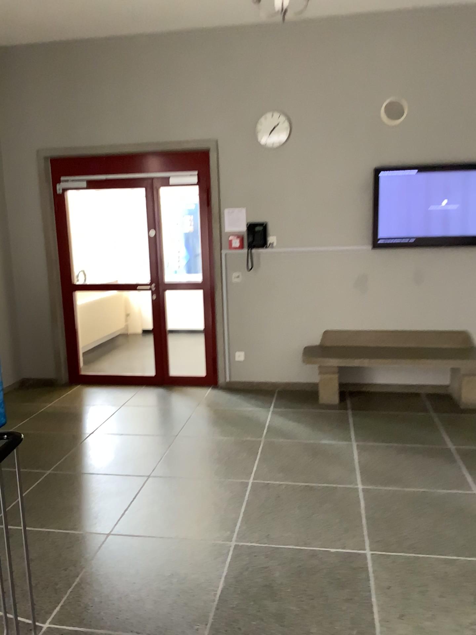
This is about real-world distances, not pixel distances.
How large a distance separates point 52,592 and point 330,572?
1.28m

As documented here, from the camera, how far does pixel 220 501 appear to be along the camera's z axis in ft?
10.4

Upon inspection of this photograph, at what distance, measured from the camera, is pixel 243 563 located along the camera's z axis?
8.44 ft

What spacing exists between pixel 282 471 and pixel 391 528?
889 mm

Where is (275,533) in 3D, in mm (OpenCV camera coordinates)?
(204, 1187, 2814)

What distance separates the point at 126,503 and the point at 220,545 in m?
0.74

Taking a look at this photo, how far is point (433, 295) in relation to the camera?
500 cm

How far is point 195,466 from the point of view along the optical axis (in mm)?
3645

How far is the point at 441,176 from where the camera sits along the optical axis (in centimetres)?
474

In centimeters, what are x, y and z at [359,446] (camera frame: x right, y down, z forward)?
(90, 100, 389)

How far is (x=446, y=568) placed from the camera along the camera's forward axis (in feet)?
8.18

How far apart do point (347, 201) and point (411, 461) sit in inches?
98.0

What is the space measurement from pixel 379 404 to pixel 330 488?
64.4 inches

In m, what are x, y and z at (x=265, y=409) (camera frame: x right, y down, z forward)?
(0.26, 0.90, 4.81)

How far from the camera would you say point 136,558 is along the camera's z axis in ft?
8.68

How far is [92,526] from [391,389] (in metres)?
3.05

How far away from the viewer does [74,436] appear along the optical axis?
4.22 metres

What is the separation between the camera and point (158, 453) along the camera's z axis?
152 inches
